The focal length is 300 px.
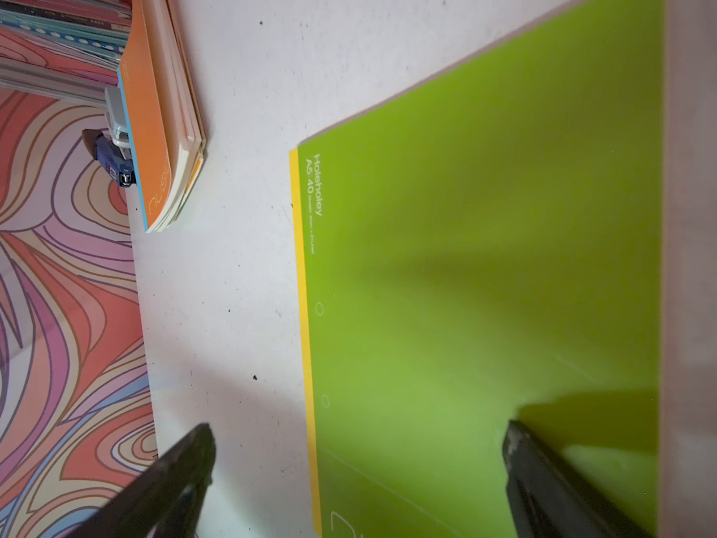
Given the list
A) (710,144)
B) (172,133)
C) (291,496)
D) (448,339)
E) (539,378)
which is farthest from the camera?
(172,133)

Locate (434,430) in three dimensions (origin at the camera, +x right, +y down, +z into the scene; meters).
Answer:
(0.031, 0.062, 0.123)

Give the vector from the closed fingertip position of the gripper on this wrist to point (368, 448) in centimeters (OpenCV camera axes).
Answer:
(0.3, 3.4, 5.7)

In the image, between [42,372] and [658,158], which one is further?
[42,372]

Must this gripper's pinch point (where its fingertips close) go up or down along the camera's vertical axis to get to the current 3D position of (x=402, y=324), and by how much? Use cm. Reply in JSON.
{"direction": "up", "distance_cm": 2.8}

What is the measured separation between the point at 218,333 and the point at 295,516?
16.1 centimetres

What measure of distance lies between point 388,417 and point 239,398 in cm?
18.6

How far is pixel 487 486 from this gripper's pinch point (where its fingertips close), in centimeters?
5.2

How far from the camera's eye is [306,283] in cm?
17.8

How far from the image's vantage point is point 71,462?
22.73 inches

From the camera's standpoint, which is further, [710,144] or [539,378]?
[539,378]

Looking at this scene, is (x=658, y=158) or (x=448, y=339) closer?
(x=658, y=158)

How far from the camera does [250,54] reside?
0.664 feet

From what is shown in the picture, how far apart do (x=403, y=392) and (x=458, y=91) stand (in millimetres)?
113

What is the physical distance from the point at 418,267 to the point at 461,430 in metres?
0.060

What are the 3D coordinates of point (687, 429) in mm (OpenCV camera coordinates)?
(80, 36, 71)

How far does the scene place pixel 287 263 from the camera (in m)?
0.193

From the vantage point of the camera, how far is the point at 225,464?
1.051ft

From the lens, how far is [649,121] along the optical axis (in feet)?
0.231

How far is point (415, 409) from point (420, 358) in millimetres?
22

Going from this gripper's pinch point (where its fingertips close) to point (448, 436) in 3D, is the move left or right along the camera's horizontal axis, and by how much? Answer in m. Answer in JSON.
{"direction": "right", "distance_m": 0.034}

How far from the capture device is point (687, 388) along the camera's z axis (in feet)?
0.232

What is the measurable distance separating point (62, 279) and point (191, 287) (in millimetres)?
447

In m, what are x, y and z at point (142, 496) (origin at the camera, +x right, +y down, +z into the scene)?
(-0.048, 0.047, 0.067)

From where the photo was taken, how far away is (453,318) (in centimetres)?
11.2

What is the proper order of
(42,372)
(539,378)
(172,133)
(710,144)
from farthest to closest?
(42,372)
(172,133)
(539,378)
(710,144)

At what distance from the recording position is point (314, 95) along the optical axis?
15.8 centimetres
